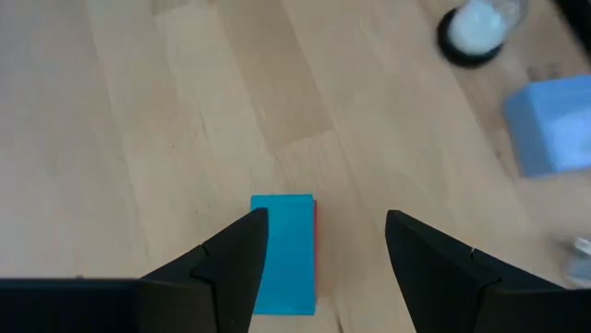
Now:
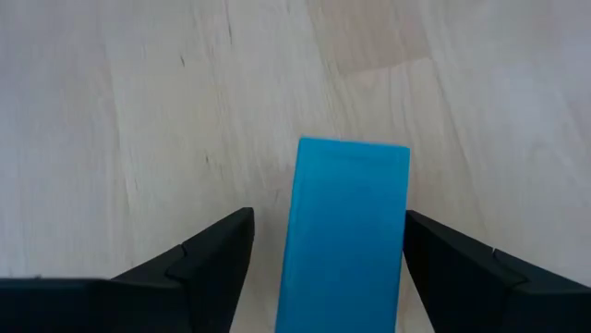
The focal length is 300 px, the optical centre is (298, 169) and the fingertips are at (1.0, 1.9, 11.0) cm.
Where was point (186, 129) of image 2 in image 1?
[181, 191]
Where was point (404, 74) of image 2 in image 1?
[318, 142]
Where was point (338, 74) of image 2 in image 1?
[276, 148]
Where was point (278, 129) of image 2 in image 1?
[242, 187]
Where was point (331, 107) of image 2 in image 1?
[275, 169]
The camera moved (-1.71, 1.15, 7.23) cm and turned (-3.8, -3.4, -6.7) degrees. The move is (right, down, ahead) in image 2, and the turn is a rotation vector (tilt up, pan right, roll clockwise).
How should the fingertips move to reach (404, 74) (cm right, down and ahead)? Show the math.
Same point in image 1: (318, 142)
Lens distortion: small
Corrected for the turn = (318, 142) rotated by (3.8, 3.4, 6.7) degrees = (340, 125)
Disparity in x = 340 - 404 = -64 px
Pixels from centre = 340 - 298 = 42 px
Depth = (focal length * move right - pixels from centre * move ahead) / disparity = (300 * (-1.71) - 42 * 7.23) / (-64) = (-513 - 303.66) / (-64) = -816.66 / (-64) = 12.8 cm
Right of the camera = (x - centre x) * depth / focal length = (404 - 298) * 12.8 / 300 = 4.5 cm
Down from the camera = (y - centre y) * depth / focal length = (74 - 169) * 12.8 / 300 = -4.1 cm
Offset = (right, down, depth) - fingertips = (4.5, -4.1, 12.8) - (1.0, 1.9, 11.0) = (3.5, -6.0, 1.8) cm
Between the fingers? no
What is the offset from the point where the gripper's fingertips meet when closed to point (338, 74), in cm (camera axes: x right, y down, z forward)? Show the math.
Same point in image 1: (276, 148)
Lens distortion: small
Corrected for the turn = (276, 148) rotated by (3.8, 3.4, 6.7) degrees = (297, 127)
Disparity in y = 127 - 74 = 53 px
Pixels from centre = 127 - 169 = -42 px
Depth = (focal length * move down - pixels from centre * move ahead) / disparity = (300 * 1.15 - (-42) * 7.23) / 53 = (345 - (-303.66)) / 53 = 648.66 / 53 = 12.2 cm
Right of the camera = (x - centre x) * depth / focal length = (338 - 298) * 12.2 / 300 = 1.6 cm
Down from the camera = (y - centre y) * depth / focal length = (74 - 169) * 12.2 / 300 = -3.9 cm
Offset = (right, down, depth) - fingertips = (1.6, -3.9, 12.2) - (1.0, 1.9, 11.0) = (0.6, -5.8, 1.2) cm
Between the fingers? no
